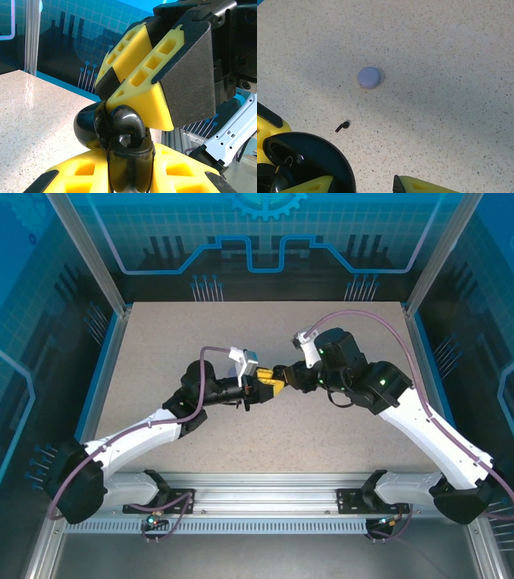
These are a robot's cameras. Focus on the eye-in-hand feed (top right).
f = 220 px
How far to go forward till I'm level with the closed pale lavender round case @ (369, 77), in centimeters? 36.9 centimeters
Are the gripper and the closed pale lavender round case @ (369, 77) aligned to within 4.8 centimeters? no
